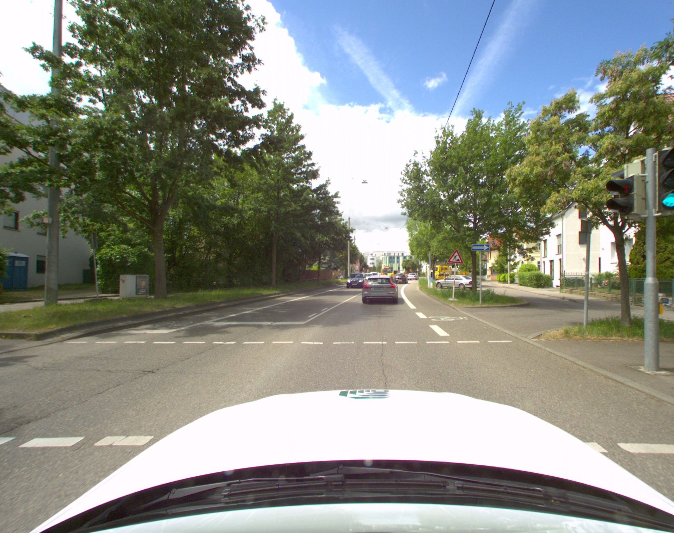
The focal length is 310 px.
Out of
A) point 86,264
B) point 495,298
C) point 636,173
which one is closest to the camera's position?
point 636,173

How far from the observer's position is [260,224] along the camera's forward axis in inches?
1128

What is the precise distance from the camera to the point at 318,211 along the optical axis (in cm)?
2556

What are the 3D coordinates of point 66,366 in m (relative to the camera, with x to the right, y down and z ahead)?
(-4.67, 1.72, 5.69)

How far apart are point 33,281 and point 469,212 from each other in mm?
28640

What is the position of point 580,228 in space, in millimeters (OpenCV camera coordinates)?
(6173, -944, 7301)

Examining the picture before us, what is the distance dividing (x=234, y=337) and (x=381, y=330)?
380cm

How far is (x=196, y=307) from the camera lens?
13.3 m

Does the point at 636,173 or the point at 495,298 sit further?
the point at 495,298

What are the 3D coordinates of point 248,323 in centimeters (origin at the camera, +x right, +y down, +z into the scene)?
(-279, 181, 997)

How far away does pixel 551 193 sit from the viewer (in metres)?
7.43

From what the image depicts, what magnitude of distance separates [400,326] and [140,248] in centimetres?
1787

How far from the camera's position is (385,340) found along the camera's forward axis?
7055 millimetres

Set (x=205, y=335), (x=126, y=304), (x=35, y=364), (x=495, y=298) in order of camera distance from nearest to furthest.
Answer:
1. (x=35, y=364)
2. (x=205, y=335)
3. (x=126, y=304)
4. (x=495, y=298)

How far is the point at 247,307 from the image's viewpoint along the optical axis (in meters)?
15.0

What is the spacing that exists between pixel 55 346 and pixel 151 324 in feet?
9.94

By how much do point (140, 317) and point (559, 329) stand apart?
12370mm

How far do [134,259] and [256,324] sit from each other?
13.4m

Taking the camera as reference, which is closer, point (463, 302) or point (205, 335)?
point (205, 335)

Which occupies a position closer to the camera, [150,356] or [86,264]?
[150,356]

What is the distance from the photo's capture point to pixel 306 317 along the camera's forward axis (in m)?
11.0

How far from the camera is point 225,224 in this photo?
939 inches

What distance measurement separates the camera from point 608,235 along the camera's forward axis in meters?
23.1
